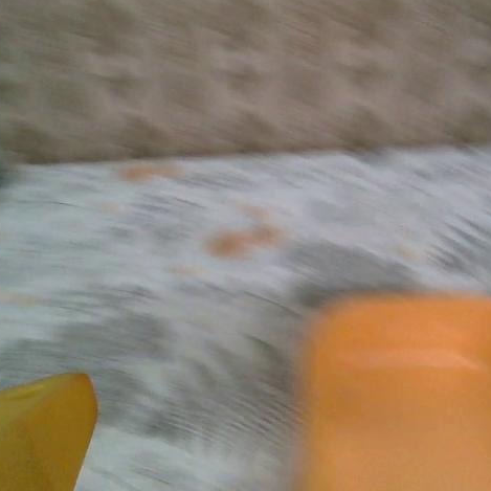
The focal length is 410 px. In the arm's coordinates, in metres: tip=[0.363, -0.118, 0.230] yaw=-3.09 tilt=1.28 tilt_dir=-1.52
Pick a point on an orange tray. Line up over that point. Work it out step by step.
Orange tray: pixel (405, 371)
Going straight down, the gripper lands: below the image
Error right in the image ≈ 0.085 m
Error up in the image ≈ 0.114 m
Image right, in the arm's axes = (cos(yaw), sin(yaw)) = (cos(-3.09), sin(-3.09)) = (-0.999, -0.052)
Image up, in the arm's axes = (-sin(yaw), cos(yaw)) = (0.052, -0.999)
Move = error right * image right + error up * image up = 0.085 * (-0.999, -0.052) + 0.114 * (0.052, -0.999) = (-0.079, -0.118) m
Target = tip + move = (0.363, -0.118) + (-0.079, -0.118) = (0.284, -0.236) m
Length of the move = sqrt((-0.079)^2 + (-0.118)^2) = 0.142 m
Lined up before the move (within 0.02 m)? 0.142 >= 0.02, so no
